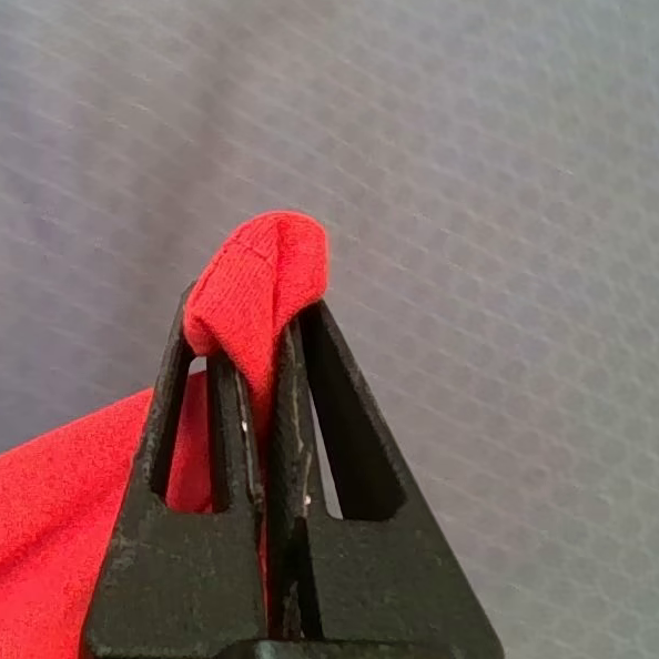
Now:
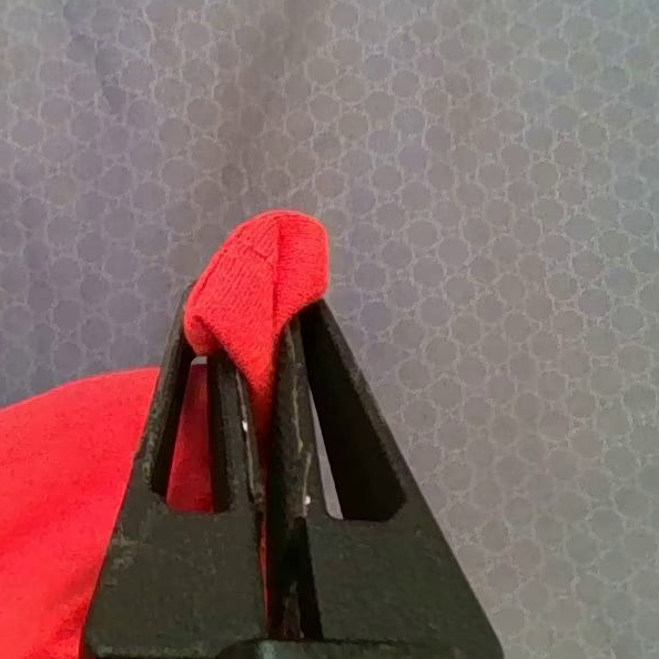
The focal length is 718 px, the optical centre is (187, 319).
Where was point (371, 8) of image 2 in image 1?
[273, 131]
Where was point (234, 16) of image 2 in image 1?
[148, 145]
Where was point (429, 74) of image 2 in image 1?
[329, 189]
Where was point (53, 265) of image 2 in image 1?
out of view
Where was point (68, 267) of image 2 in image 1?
[5, 380]
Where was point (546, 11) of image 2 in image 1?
[434, 127]
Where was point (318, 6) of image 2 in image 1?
[225, 132]
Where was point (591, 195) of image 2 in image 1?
[482, 293]
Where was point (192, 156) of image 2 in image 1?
[114, 275]
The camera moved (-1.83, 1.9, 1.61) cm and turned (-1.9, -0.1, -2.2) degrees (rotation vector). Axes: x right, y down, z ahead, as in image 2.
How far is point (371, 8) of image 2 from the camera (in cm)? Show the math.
In image 1: (273, 131)
Lens distortion: small
Corrected for the turn = (273, 131) rotated by (1.9, 0.1, 2.2) degrees = (283, 109)
Shift in y = 109 - 8 = 101 px
Pixels from centre = 109 - 319 = -210 px
Depth = (focal length × move down - pixels from centre × move ahead) / shift = (718 × 1.9 - (-210) × 1.61) / 101 = (1364.2 - (-338.1)) / 101 = 1702.3 / 101 = 16.9 cm
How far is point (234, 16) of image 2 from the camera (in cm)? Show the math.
In image 1: (148, 145)
Lens distortion: small
Corrected for the turn = (148, 145) rotated by (1.9, 0.1, 2.2) degrees = (156, 118)
Shift in y = 118 - 16 = 102 px
Pixels from centre = 118 - 319 = -201 px
Depth = (focal length × move down - pixels from centre × move ahead) / shift = (718 × 1.9 - (-201) × 1.61) / 102 = (1364.2 - (-323.61)) / 102 = 1687.81 / 102 = 16.5 cm
